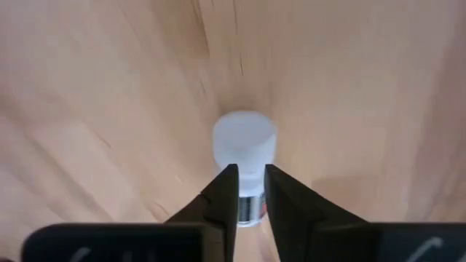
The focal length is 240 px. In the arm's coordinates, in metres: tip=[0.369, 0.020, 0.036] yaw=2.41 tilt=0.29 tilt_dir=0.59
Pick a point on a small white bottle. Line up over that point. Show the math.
Small white bottle: at (245, 129)
Spot straight below the gripper: (253, 165)
Offset right in the image ≈ -0.005 m
Offset up in the image ≈ 0.009 m
Image right, in the arm's axes = (cos(yaw), sin(yaw)) = (cos(2.41), sin(2.41)) = (-0.744, 0.668)
Image up, in the arm's axes = (-sin(yaw), cos(yaw)) = (-0.668, -0.744)
Move = offset right × image right + offset up × image up = -0.005 × (-0.744, 0.668) + 0.009 × (-0.668, -0.744) = (-0.002, -0.010) m
Goal = tip + move = (0.369, 0.020) + (-0.002, -0.010) = (0.367, 0.010) m
Length of the move = √((-0.002)² + (-0.010)²) = 0.010 m
Lined up before the move (within 0.02 m)? 0.010 < 0.02, so yes
